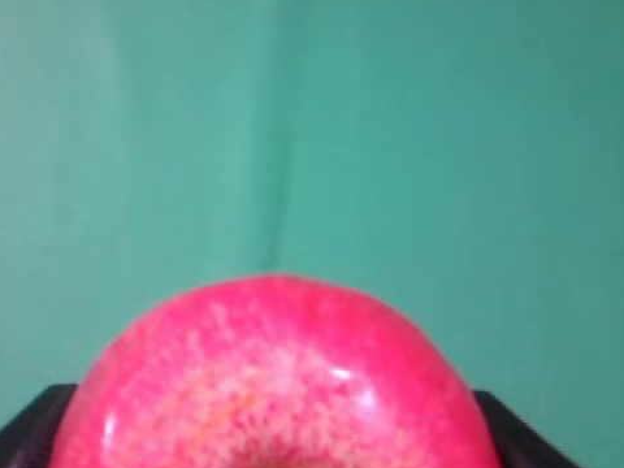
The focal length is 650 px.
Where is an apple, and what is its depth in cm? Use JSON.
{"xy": [273, 428], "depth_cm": 8.5}
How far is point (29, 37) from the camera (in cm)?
22.2
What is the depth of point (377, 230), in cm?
19.4
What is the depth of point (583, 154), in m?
0.20
